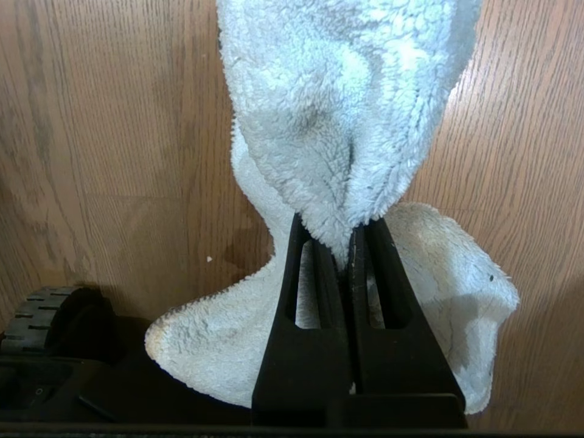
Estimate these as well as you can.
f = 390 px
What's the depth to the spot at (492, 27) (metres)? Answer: 0.414
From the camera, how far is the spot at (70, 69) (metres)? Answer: 0.455
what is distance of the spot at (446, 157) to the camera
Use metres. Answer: 0.463
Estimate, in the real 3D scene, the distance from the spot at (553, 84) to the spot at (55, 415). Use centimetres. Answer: 59.0
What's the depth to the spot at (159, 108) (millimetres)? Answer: 464
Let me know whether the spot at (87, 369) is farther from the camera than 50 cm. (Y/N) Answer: N
